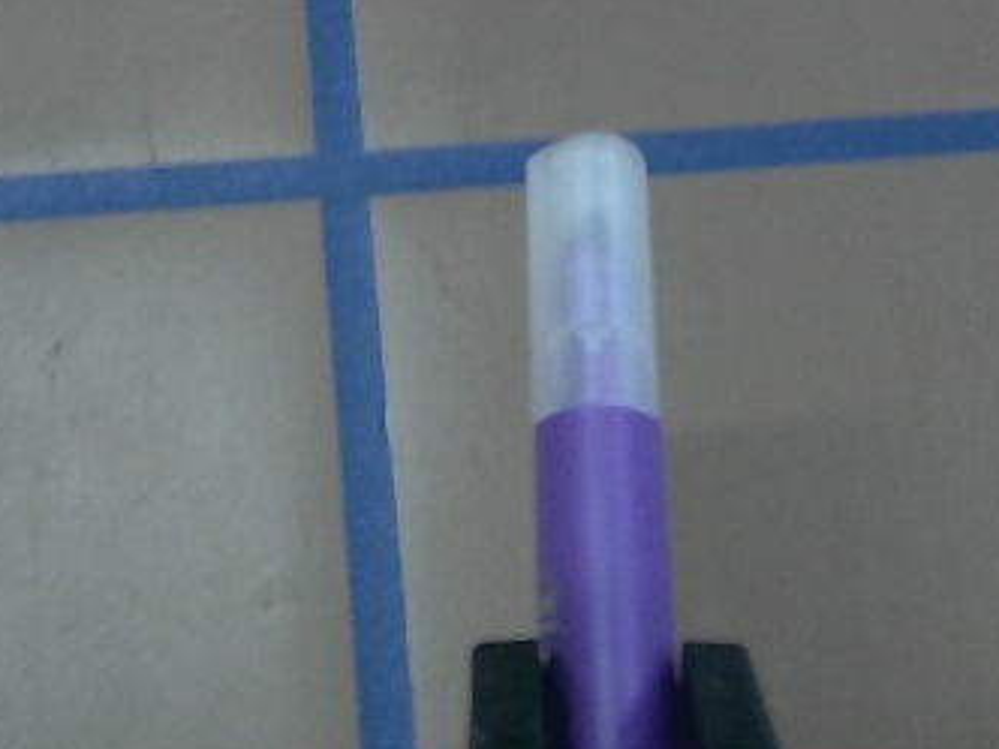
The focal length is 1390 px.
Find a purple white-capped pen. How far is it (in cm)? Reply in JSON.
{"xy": [591, 287], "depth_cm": 17.0}
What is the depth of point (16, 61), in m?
0.290
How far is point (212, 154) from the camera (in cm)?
28.6
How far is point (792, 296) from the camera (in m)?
0.284
